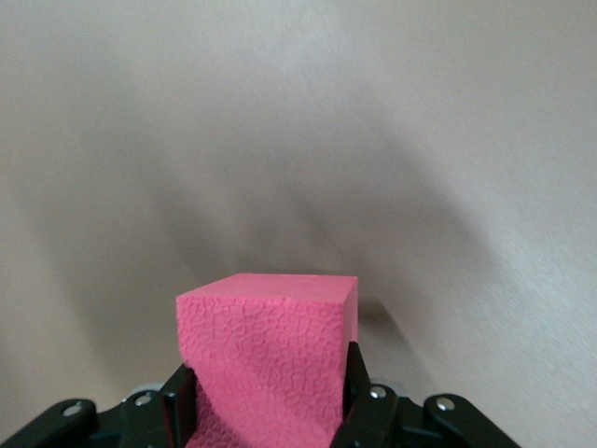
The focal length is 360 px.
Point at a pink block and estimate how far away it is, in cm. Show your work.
Pixel: (264, 338)
Endpoints: (184, 360), (345, 360)
Apparent size = 345 − 184 = 161 px
Real size ≈ 5.9 cm
Distance = focal length × real size ÷ apparent size = 360 × 5.9 ÷ 161 = 13.2 cm
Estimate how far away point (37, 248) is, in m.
0.275
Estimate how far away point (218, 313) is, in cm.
12.6
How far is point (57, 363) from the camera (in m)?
0.266
